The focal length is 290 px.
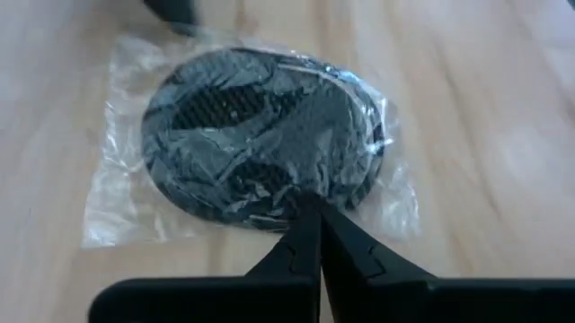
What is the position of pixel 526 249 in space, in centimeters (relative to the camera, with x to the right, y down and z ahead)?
(10.0, 3.6, 12.2)

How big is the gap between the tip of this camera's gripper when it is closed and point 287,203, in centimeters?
1.2

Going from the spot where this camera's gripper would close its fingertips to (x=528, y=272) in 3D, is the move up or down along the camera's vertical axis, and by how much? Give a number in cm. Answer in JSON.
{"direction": "down", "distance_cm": 2.5}

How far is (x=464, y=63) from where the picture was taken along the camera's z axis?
0.174 meters

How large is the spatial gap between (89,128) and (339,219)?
121mm

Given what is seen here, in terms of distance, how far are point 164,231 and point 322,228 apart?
6.5 cm

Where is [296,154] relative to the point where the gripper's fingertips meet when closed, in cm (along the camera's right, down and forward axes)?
(-0.7, -2.3, 0.9)

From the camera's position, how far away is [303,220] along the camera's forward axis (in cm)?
9.1

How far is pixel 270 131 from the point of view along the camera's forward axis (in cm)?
12.3

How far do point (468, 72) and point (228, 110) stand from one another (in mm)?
143

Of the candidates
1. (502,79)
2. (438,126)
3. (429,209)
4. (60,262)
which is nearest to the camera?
(60,262)

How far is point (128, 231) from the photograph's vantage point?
0.113 m

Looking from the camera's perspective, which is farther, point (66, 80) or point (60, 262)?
point (66, 80)

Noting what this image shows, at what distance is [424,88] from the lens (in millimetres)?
161

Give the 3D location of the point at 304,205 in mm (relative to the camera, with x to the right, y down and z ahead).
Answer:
(6, 16, 113)

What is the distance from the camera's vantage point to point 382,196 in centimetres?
12.8

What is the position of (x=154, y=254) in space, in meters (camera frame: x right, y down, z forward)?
(-0.051, 0.034, 0.110)

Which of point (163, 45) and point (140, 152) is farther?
point (163, 45)

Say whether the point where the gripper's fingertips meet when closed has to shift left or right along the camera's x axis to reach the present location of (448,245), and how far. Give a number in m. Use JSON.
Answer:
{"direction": "right", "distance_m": 0.056}

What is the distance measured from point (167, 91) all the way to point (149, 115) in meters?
0.013

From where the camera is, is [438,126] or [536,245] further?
[438,126]

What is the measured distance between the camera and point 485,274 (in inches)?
4.56

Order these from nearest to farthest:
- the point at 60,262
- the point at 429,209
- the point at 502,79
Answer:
1. the point at 60,262
2. the point at 429,209
3. the point at 502,79

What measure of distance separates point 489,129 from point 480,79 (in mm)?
37

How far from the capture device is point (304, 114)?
0.125 meters

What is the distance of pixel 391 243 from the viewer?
4.67 inches
